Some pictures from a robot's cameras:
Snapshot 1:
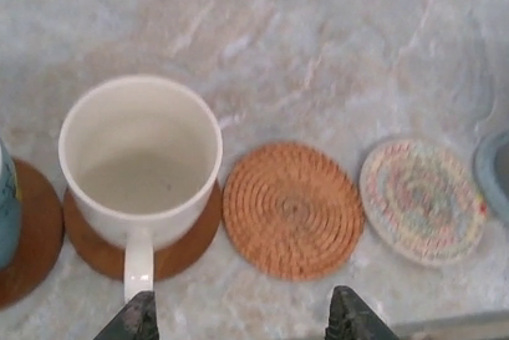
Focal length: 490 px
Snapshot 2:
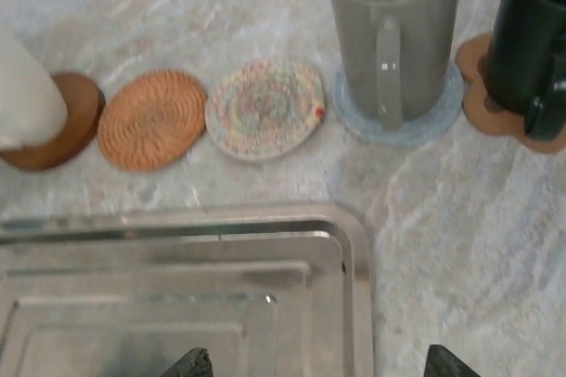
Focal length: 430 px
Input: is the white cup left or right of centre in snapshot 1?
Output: left
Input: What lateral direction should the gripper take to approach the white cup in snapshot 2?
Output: left
